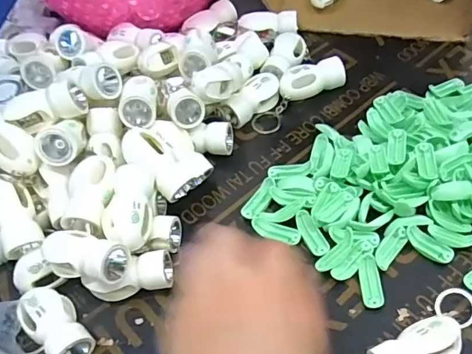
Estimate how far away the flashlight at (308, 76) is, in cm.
46.1
